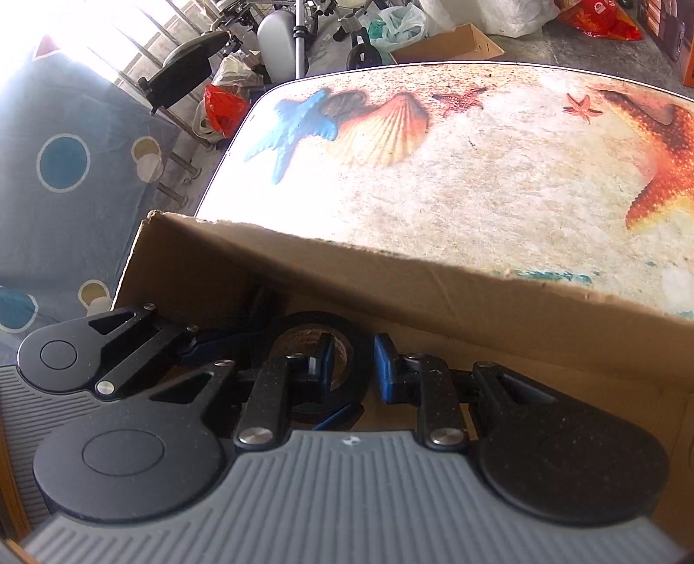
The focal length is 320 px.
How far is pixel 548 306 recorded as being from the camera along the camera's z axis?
0.229 ft

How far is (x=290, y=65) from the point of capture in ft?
2.411

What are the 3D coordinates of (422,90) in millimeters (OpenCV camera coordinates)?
(63, -155, 251)

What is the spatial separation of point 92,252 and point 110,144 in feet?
1.387

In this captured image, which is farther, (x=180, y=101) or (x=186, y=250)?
(x=180, y=101)

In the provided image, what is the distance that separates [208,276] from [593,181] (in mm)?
257

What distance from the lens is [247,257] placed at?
0.163 metres

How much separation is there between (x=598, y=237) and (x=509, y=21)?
1.019m

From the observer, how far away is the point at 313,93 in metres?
0.317

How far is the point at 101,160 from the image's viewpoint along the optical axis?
921mm

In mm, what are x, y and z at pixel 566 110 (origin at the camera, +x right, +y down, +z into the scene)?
(163, -118, 184)

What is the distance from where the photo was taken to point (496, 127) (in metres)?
0.208

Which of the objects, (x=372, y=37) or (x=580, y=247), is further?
(x=372, y=37)

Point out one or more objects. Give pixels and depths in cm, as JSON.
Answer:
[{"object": "table", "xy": [477, 173], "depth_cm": 20.4}]

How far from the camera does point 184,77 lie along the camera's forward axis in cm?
74.2

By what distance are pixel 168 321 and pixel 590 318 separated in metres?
0.179

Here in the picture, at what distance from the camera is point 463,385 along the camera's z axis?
0.285ft

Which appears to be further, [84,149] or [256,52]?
[256,52]
